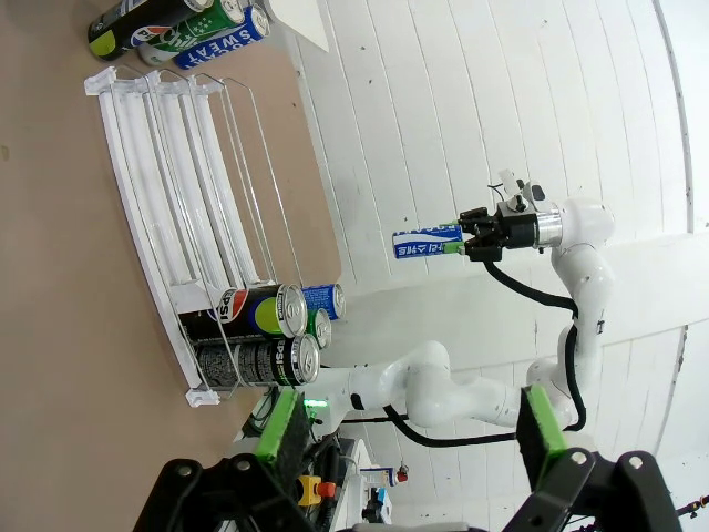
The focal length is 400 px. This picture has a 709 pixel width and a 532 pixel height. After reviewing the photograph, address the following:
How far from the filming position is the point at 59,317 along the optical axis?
27.3cm

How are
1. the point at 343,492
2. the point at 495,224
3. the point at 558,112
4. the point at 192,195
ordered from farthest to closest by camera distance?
1. the point at 558,112
2. the point at 343,492
3. the point at 495,224
4. the point at 192,195

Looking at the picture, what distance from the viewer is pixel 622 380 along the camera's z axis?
73.52 inches

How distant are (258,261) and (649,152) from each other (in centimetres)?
190.3

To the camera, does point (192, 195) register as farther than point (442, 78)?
No

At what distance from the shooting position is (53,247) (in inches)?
10.86

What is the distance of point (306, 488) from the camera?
2.825 ft

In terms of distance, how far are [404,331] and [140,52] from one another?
1828 mm

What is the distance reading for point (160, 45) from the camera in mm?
382

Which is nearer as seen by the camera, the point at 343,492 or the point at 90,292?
the point at 90,292

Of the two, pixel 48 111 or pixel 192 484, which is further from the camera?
pixel 48 111

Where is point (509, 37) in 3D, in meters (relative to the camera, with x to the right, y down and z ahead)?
(0.716, -1.059, 1.529)

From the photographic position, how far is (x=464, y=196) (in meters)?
1.797

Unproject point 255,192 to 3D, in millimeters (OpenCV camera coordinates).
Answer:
(-166, -130, 662)

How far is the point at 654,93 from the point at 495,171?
0.962 m

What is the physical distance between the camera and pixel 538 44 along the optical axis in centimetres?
151.1

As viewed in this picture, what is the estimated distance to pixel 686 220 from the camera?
5.062ft

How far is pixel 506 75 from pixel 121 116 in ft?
5.605

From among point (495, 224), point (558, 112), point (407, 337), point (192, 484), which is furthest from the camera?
point (407, 337)

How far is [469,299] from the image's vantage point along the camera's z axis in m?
1.902

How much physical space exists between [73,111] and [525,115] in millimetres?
1783

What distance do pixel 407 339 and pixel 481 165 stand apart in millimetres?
946

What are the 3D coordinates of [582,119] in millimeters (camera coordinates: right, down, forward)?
(1068, -694, 1567)
